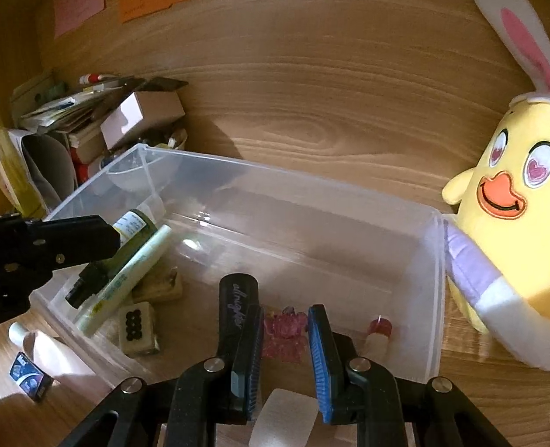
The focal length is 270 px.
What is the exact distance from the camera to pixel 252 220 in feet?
0.725

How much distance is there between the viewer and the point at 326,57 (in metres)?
0.207

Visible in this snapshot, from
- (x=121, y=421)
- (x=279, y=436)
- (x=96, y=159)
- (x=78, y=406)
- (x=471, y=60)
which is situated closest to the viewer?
(x=121, y=421)

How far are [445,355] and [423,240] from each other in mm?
85

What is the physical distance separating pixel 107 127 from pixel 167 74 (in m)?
0.093

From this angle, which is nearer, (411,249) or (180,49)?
(411,249)

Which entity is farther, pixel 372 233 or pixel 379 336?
pixel 372 233

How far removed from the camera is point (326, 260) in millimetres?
214

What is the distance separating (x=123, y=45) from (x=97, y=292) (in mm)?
304

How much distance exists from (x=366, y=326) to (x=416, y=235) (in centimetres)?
7.1

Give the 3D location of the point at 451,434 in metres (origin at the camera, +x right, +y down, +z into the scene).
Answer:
(0.044, 0.051, 0.040)

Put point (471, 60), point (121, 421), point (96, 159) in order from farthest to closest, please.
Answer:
point (96, 159) > point (471, 60) > point (121, 421)

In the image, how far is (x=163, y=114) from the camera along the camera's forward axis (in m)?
0.260

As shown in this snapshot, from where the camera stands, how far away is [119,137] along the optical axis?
248mm

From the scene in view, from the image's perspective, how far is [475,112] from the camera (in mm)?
177

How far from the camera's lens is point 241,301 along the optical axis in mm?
155

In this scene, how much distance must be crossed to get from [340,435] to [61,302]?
9.05 inches

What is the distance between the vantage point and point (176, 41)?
23.7cm

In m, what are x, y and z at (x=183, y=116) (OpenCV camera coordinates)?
(-0.111, -0.133, 0.300)

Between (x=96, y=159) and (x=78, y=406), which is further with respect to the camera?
(x=96, y=159)

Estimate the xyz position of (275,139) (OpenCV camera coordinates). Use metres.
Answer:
(0.000, -0.091, 0.281)

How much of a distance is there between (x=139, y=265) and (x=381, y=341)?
0.173 meters

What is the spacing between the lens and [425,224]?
0.154 meters
